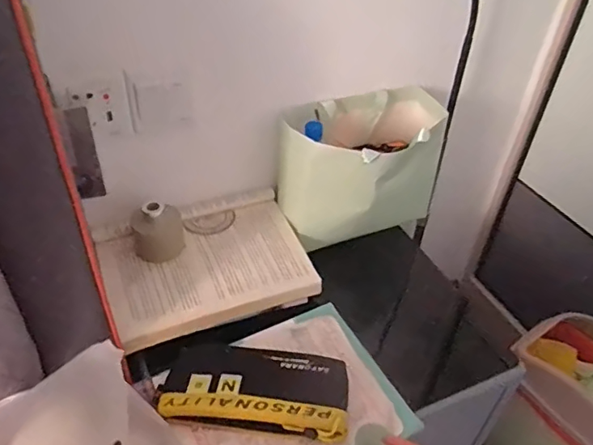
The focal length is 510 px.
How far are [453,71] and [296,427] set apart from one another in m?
0.575

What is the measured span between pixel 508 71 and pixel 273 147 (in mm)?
474

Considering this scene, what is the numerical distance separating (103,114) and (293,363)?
0.387 metres

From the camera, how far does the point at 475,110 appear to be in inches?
39.50

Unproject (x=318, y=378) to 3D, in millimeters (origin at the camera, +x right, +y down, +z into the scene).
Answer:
(26, 187, 617)

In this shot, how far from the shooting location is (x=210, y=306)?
2.237ft

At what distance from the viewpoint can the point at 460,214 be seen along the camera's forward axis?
117.1cm

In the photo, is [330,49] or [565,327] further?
[565,327]

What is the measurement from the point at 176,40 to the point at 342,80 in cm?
25.3

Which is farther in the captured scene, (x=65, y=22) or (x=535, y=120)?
(x=535, y=120)

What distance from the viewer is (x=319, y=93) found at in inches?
30.51

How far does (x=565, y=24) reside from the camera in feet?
2.851

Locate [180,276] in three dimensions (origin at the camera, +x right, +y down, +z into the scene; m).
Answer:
(-0.160, 0.075, 0.714)

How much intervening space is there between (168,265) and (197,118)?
0.694ft

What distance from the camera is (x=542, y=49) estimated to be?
0.903 meters

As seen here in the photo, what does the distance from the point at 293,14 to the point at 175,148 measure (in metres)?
0.249

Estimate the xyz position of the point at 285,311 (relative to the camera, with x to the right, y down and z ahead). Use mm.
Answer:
(-16, 127, 733)

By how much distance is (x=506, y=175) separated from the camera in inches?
42.68

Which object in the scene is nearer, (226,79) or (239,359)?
(239,359)

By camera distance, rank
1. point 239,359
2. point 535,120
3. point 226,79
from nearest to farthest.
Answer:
point 239,359
point 226,79
point 535,120

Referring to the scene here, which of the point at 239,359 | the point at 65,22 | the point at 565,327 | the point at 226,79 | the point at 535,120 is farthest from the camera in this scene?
the point at 535,120

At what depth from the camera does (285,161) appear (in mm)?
749

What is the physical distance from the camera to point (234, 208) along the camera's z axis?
807 mm
